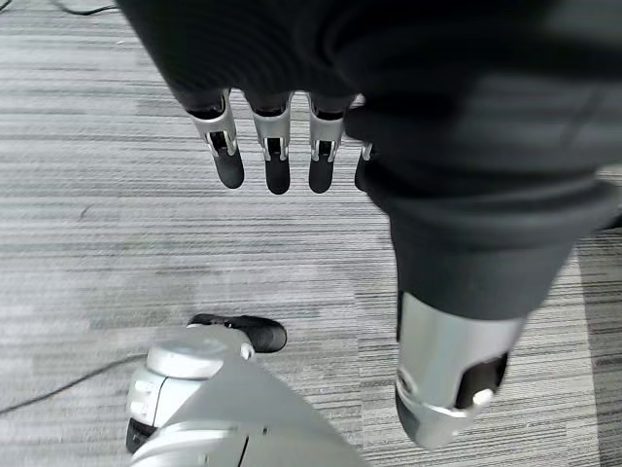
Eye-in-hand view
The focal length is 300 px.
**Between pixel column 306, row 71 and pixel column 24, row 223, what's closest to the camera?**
Pixel column 306, row 71 is nearer.

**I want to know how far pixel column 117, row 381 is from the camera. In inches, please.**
Its depth is about 21.4 inches.

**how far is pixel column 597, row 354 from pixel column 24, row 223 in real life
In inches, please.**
~49.7 inches

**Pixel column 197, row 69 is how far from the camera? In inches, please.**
I'd estimate 3.1 inches.

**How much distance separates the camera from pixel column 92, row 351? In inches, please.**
21.6 inches, roughly.

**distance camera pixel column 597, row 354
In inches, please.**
It's 28.2 inches away.

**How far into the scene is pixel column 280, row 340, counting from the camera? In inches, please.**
Depth: 23.0 inches.

